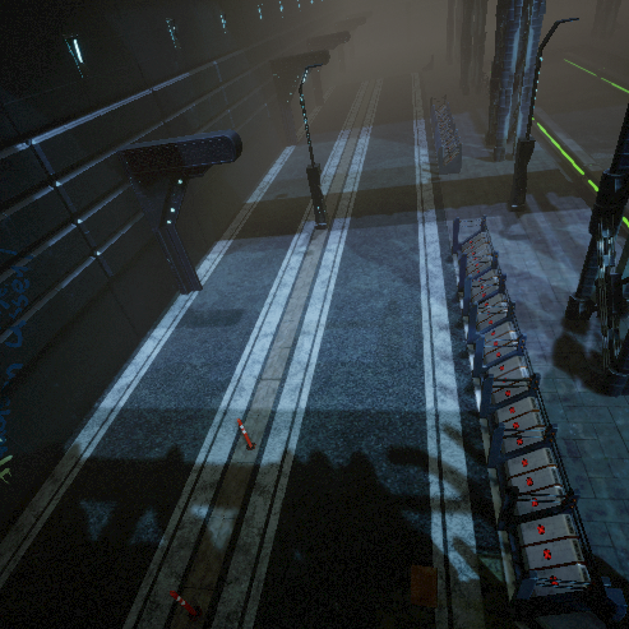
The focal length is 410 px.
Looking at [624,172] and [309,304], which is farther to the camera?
[309,304]

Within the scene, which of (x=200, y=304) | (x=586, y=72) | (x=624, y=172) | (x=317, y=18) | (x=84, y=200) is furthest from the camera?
(x=317, y=18)

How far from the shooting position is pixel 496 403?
323 inches

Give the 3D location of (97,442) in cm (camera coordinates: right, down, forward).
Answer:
(-532, 317, 994)

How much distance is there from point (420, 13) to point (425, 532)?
77426mm

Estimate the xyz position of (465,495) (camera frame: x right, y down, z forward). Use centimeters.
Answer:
(277, 335, 718)

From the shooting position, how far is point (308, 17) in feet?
125

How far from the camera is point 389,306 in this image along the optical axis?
12278 millimetres

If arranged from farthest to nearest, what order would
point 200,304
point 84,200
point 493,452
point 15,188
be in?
point 200,304
point 84,200
point 15,188
point 493,452

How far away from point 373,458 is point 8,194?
31.0 feet

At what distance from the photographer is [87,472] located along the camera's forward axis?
922cm

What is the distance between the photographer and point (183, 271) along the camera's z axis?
14.7 metres

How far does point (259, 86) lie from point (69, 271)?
19.2 metres

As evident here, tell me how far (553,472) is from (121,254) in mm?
12006

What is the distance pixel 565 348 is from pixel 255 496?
7.95 metres

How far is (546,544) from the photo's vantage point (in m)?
5.82

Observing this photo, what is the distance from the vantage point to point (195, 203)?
17.0 meters

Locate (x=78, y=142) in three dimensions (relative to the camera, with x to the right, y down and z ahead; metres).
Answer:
(-6.04, -4.35, 11.06)

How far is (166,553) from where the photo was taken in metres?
7.33

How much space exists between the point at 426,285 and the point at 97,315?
9642mm

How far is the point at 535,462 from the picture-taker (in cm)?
682

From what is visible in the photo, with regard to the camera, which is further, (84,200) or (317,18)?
(317,18)

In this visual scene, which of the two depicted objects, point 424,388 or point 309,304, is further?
point 309,304
